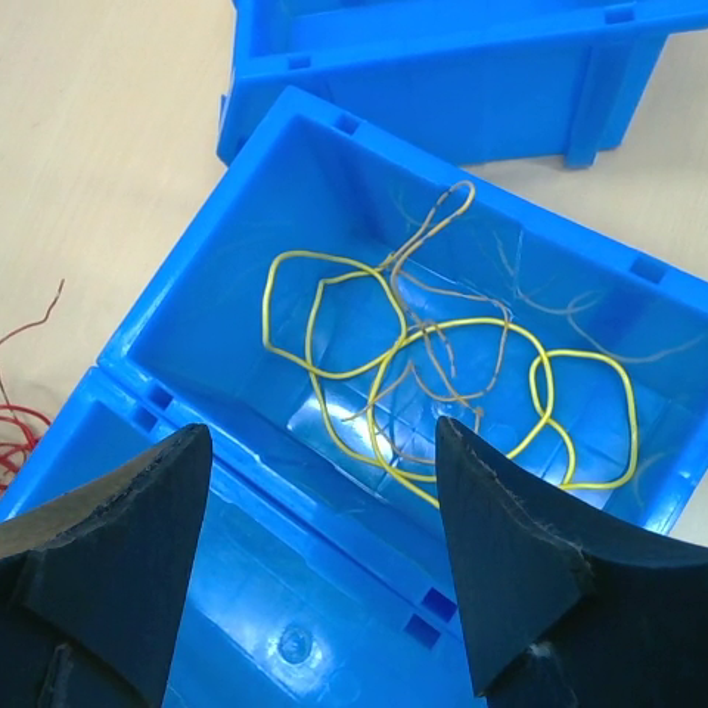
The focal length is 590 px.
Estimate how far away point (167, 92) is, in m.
0.419
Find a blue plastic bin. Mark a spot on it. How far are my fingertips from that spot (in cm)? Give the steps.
Where the fingertips would meet: pixel (321, 433), depth ≈ 14.9 cm
Blue plastic bin: pixel (475, 80), depth ≈ 27.2 cm
Forward = object depth − fingertip depth = 27.2 − 14.9 = 12.3 cm
Right of the fingertips ≈ 6.8 cm
Down from the fingertips ≈ -15.0 cm
Total distance = √(forward² + right² + down²) = √(12.3² + 6.8² + (-15.0)²) = 20.6 cm
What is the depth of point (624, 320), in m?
0.243
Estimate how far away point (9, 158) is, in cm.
44.1
